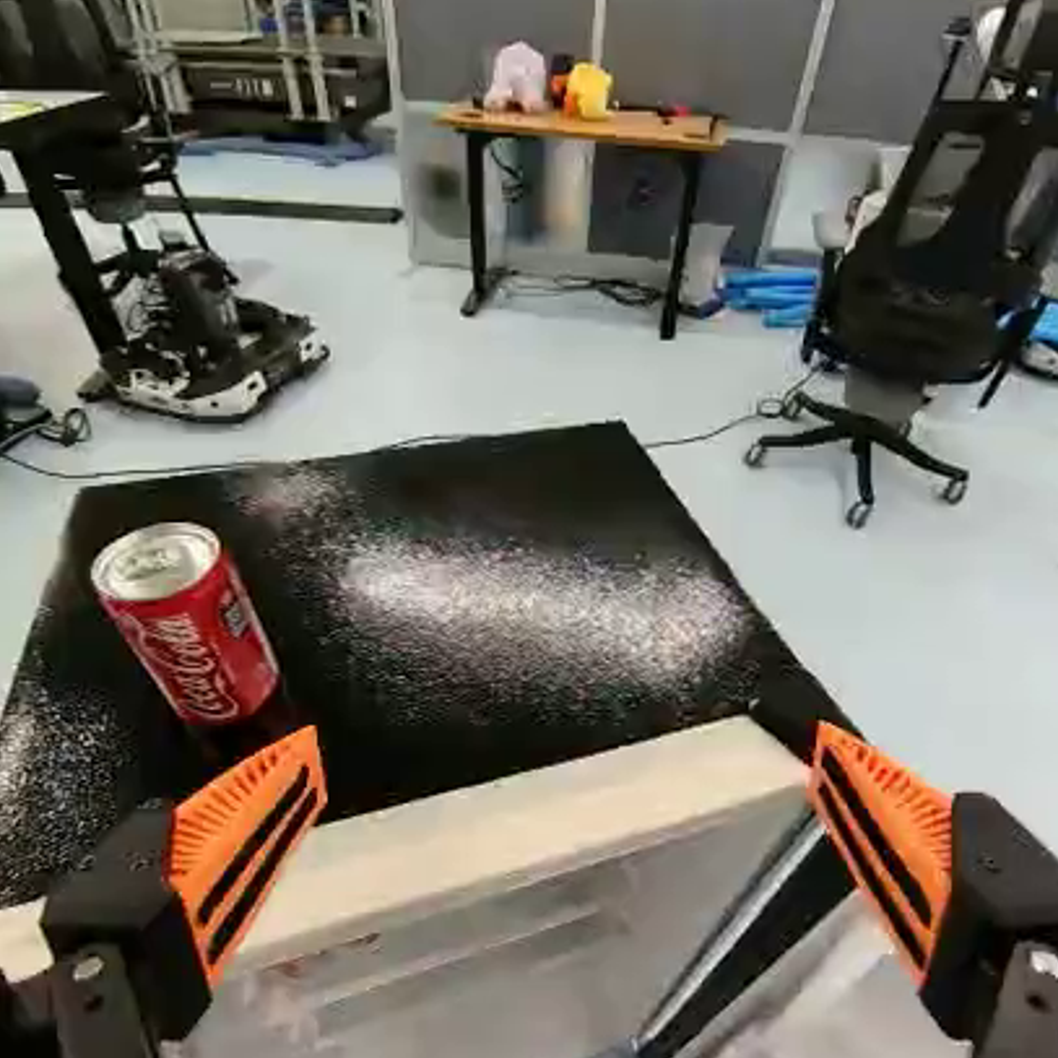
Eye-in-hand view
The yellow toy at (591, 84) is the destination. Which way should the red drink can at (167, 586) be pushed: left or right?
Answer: right
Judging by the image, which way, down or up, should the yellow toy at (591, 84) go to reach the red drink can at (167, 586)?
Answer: down
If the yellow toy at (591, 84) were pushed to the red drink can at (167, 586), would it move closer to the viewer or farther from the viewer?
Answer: closer
